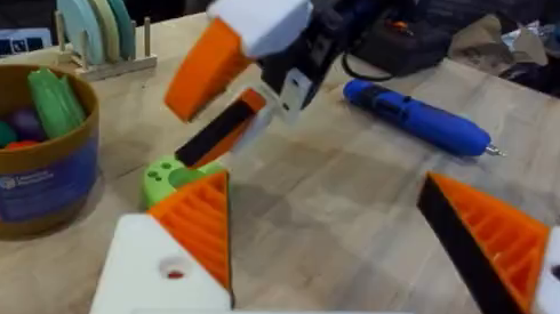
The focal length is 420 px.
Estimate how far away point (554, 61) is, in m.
1.56
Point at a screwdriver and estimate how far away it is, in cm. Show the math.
Position in the image: (416, 117)
Edge pixels: (343, 91), (496, 151)
Size in pixels = sqrt((496 - 343)^2 + (151 - 91)^2) = 164 px
True size ≈ 22.6 cm
Depth = focal length * true size / size in pixels = 420 * 22.6 / 164 = 57.9 cm
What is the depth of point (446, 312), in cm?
34.9
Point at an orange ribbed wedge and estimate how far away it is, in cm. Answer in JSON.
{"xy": [200, 223], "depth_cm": 13.2}
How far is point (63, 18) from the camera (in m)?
0.58
